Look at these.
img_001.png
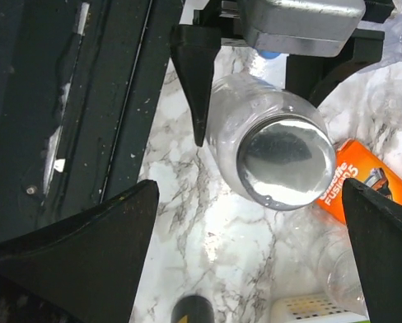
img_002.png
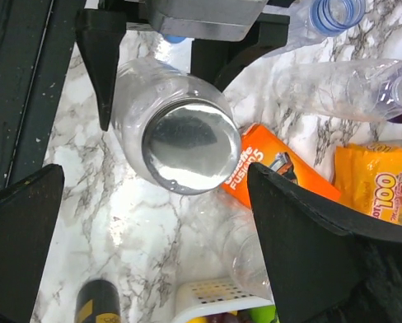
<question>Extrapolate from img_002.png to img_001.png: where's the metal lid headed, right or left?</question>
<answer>right</answer>
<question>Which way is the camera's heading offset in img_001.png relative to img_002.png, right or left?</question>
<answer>left</answer>
